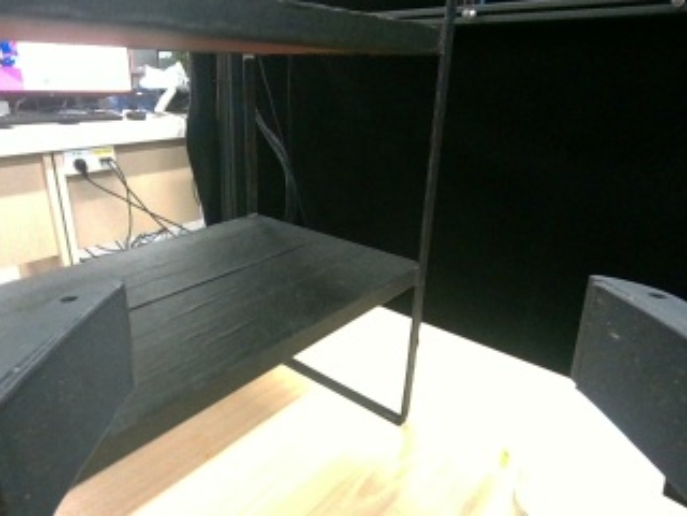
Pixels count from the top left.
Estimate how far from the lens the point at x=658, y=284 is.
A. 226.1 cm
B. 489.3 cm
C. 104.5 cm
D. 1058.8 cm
C
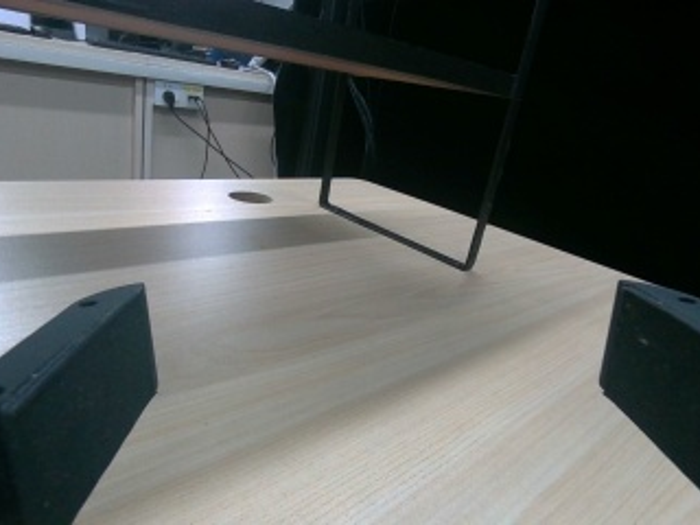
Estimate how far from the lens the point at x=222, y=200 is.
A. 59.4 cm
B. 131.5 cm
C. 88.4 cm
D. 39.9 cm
A
